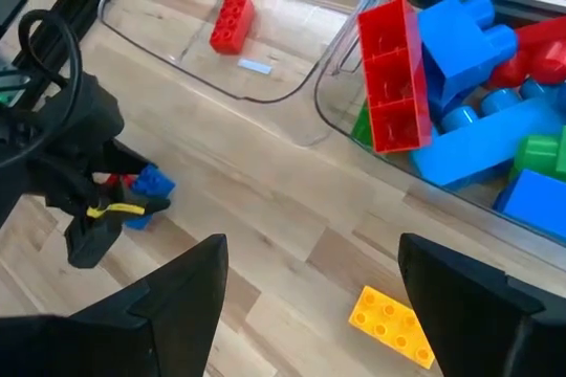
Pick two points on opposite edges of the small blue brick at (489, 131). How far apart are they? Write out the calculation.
Actual size ≈ 10.6 cm
Edges: (419, 173), (548, 97)
Size in the image = √((548 − 419)² + (173 − 97)²) = 150 px
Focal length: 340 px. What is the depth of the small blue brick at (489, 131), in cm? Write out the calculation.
Distance from the camera = focal length × actual size / size in the image = 340 × 10.6 / 150 = 24.0 cm
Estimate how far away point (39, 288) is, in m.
0.397
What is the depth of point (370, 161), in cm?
31.6
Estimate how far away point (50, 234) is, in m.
0.415
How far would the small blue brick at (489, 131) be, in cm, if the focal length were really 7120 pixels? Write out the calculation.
Distance from the camera = focal length × actual size / size in the image = 7120 × 10.6 / 150 = 503.1 cm
